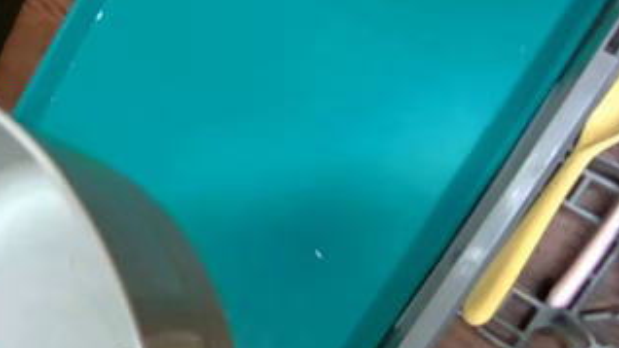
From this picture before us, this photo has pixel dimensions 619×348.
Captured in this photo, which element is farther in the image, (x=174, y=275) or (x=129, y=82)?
(x=129, y=82)

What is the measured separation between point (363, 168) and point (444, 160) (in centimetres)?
4.7

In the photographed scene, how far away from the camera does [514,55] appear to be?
385 mm

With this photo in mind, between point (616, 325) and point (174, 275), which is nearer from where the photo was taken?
point (174, 275)

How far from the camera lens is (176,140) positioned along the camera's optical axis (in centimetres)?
42.9

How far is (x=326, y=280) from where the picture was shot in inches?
15.71

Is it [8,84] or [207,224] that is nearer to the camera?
[207,224]

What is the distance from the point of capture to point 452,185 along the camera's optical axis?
0.386 metres

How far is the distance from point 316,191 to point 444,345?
114mm

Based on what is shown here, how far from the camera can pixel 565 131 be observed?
28.2 cm

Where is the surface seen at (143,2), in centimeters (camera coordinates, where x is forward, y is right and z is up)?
(44.2, -12.0, 12.4)

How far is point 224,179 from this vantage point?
41.9cm

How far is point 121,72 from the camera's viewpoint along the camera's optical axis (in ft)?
1.452

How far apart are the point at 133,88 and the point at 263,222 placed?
0.136 meters

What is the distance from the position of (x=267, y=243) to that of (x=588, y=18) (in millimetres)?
220

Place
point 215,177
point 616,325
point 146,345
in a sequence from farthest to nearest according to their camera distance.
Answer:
point 215,177 → point 616,325 → point 146,345

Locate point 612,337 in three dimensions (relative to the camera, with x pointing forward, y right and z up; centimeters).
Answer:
(35.7, 15.0, -8.3)

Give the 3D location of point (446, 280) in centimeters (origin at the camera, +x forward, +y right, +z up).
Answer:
(29.0, 5.7, -4.6)

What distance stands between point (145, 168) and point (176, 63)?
0.253ft

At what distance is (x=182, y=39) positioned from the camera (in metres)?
0.433

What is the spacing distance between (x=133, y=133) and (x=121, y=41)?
6.9 cm

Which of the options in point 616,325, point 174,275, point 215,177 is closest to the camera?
point 174,275

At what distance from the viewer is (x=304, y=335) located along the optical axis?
400 mm
